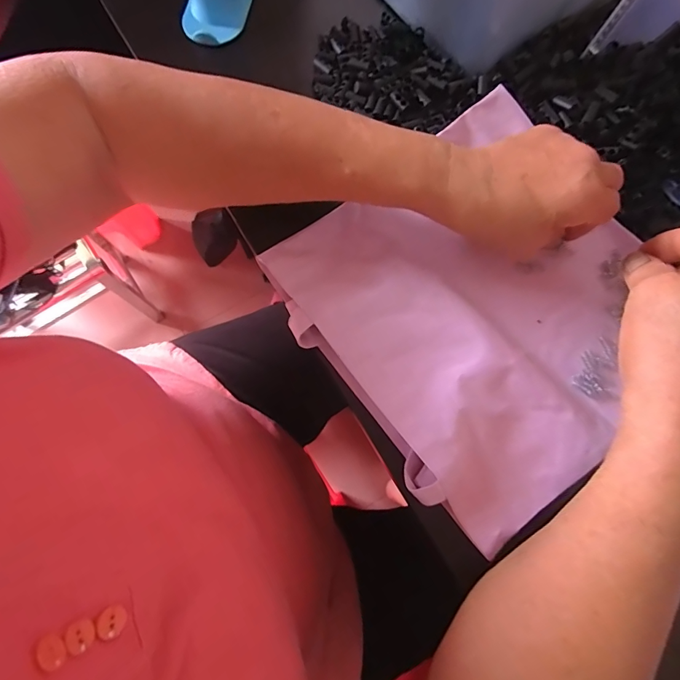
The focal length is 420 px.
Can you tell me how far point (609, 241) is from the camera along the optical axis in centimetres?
32.3

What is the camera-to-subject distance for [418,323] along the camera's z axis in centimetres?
29.0

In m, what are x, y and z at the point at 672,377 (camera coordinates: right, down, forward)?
(0.160, 0.018, 0.200)

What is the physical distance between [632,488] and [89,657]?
250 millimetres

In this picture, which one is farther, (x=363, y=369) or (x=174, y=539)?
(x=363, y=369)

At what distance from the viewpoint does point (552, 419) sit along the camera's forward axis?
284 millimetres

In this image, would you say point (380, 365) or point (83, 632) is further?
point (380, 365)

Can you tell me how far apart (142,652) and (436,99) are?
40.9 centimetres

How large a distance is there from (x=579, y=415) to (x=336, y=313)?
181 millimetres

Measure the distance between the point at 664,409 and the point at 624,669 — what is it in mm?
122

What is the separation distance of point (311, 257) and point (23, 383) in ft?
0.62

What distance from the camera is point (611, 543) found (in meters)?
0.20

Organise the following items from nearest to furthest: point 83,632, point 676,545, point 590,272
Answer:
1. point 83,632
2. point 676,545
3. point 590,272

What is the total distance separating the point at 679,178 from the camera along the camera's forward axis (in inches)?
13.00

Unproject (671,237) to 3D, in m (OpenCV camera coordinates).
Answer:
(0.203, -0.063, 0.254)

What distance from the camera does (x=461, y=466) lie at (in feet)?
0.88

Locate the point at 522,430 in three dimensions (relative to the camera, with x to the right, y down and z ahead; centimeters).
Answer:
(12.4, 6.2, 28.2)

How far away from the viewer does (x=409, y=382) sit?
11.05 inches

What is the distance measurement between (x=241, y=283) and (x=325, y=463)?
52.5 cm

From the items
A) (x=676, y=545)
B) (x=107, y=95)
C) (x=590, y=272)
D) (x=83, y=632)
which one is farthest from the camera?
(x=590, y=272)

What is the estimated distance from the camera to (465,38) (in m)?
0.34

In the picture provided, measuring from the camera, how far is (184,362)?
0.44 meters

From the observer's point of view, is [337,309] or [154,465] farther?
[337,309]
